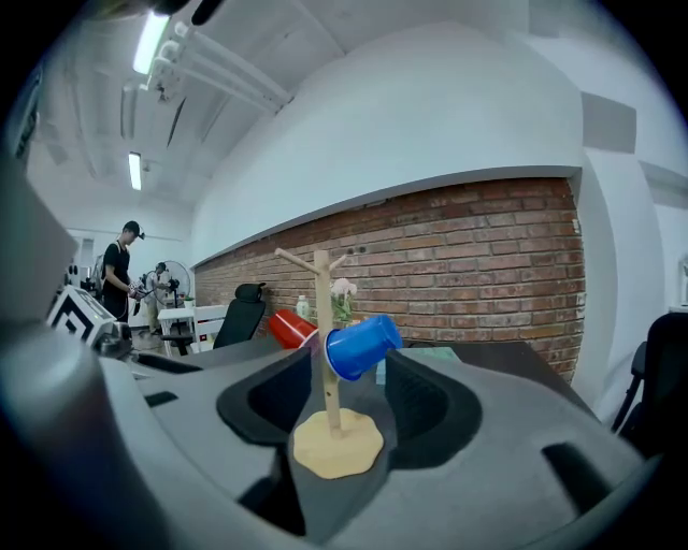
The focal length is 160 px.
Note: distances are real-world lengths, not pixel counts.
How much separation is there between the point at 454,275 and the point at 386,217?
1.352ft

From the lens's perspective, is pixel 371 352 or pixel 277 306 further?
pixel 277 306

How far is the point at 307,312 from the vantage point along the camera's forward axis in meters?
0.802

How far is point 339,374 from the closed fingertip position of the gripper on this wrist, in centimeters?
10.1

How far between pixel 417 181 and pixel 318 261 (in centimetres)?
58.2

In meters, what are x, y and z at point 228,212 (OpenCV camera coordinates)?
(-1.355, -0.672, 1.576)

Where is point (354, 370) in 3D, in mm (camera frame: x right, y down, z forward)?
(11, 120, 176)

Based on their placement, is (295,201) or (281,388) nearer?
(281,388)

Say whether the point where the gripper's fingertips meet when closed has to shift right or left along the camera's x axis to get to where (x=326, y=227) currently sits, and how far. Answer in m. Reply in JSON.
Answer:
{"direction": "left", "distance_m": 0.110}

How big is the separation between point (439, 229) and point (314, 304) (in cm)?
80.6

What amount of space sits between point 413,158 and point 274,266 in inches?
46.00

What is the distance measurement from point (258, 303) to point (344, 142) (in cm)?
116.9

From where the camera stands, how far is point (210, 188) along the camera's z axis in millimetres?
2366

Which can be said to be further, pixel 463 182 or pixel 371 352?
pixel 463 182

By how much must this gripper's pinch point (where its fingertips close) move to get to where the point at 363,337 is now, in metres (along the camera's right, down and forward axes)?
(0.028, 0.025, 0.069)

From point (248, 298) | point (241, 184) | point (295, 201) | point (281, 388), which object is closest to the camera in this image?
point (281, 388)

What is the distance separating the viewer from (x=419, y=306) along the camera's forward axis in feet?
2.198

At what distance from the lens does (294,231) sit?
111.9 cm

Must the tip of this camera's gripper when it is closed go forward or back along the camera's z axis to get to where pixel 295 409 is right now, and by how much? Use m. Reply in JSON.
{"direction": "back", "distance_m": 0.038}

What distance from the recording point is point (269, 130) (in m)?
1.235

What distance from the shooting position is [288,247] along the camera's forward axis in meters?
1.146

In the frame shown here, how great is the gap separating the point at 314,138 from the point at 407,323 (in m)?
1.226

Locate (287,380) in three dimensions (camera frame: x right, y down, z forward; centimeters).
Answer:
(-2.8, 5.3, 6.6)

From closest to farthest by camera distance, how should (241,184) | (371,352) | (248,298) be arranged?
1. (371,352)
2. (248,298)
3. (241,184)

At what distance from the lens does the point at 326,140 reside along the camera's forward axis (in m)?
0.818

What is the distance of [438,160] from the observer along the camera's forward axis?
20.13 inches

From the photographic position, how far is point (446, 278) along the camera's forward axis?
2.020 feet
